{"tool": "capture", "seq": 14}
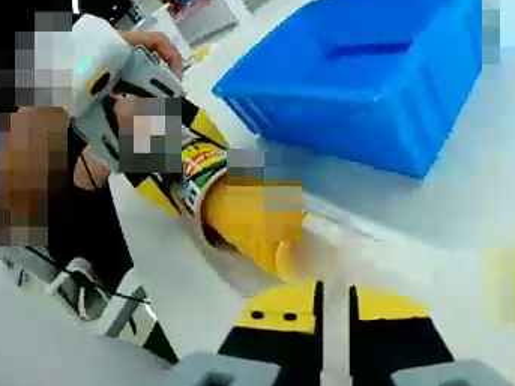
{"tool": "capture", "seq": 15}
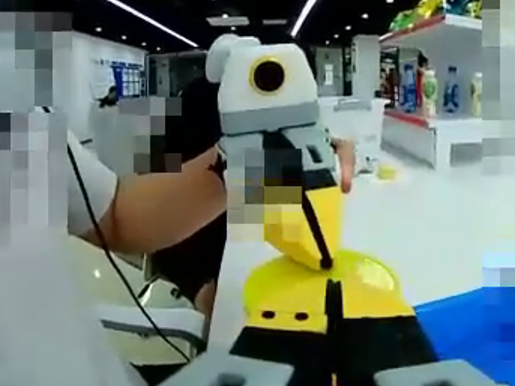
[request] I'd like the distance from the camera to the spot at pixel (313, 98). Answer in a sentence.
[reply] The image puts the spot at pixel (313, 98) at a depth of 237 mm.
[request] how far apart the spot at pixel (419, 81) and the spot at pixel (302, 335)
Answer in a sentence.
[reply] In the real scene, the spot at pixel (419, 81) and the spot at pixel (302, 335) are separated by 1256 mm, point to point.
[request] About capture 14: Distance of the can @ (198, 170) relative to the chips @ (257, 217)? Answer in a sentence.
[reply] The can @ (198, 170) lies at a distance from the chips @ (257, 217) of about 70 mm.
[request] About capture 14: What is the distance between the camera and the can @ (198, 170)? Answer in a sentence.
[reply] The distance between the lens and the can @ (198, 170) is 222 mm.
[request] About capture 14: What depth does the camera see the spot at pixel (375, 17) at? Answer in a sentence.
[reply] The spot at pixel (375, 17) sits 267 mm from the camera.
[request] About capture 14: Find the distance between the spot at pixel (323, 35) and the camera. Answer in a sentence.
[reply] From the lens, the spot at pixel (323, 35) is about 345 mm away.
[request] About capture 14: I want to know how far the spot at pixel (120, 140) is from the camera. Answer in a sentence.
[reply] The spot at pixel (120, 140) sits 254 mm from the camera.
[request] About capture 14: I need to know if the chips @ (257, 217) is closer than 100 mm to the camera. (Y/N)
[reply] N.
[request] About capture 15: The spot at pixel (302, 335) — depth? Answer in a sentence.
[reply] By my estimate, the spot at pixel (302, 335) is 77 mm from the camera.
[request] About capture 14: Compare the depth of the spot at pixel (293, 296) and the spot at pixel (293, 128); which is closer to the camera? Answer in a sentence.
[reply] The nearer to the camera, of the spot at pixel (293, 296) and the spot at pixel (293, 128), is the spot at pixel (293, 296).
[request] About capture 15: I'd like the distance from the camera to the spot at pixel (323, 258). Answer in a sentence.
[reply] The range from the camera to the spot at pixel (323, 258) is 168 mm.
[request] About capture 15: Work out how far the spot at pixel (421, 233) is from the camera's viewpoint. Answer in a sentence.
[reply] The camera's distance to the spot at pixel (421, 233) comes out to 566 mm.
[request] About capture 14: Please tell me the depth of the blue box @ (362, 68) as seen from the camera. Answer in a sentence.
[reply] From the lens, the blue box @ (362, 68) is about 292 mm away.
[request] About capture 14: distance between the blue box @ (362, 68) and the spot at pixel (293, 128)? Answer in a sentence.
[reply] Going straight from the blue box @ (362, 68) to the spot at pixel (293, 128) covers 114 mm.
